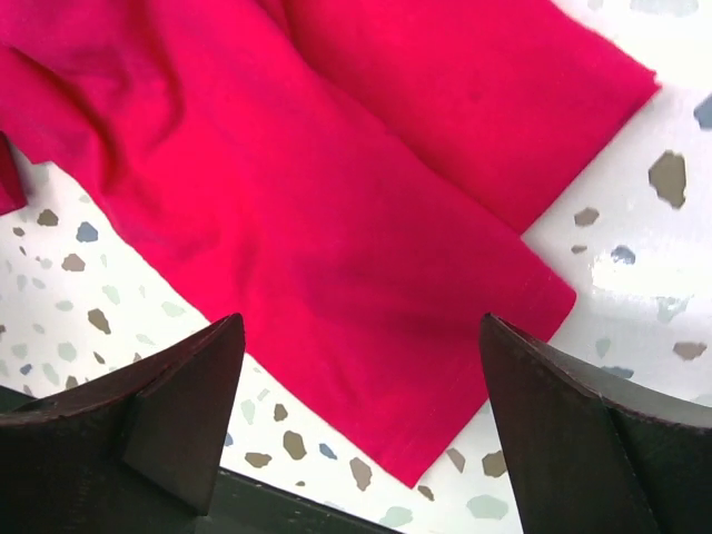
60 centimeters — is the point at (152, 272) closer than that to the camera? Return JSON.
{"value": true}

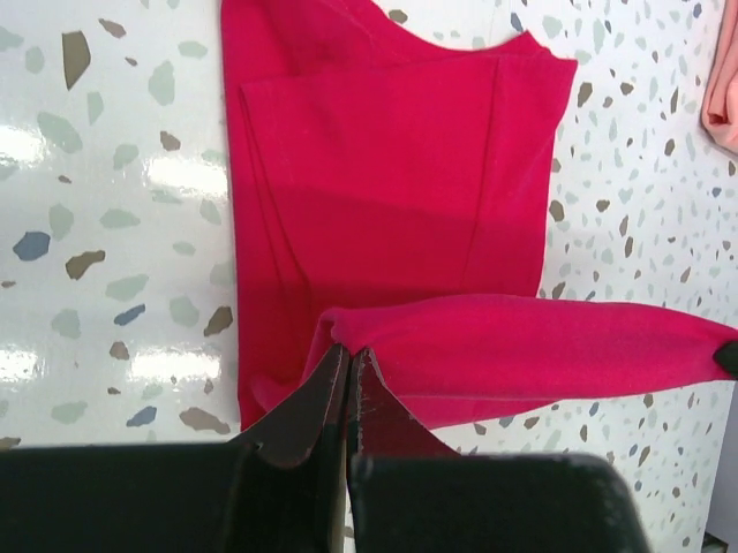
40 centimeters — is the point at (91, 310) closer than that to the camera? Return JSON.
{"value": true}

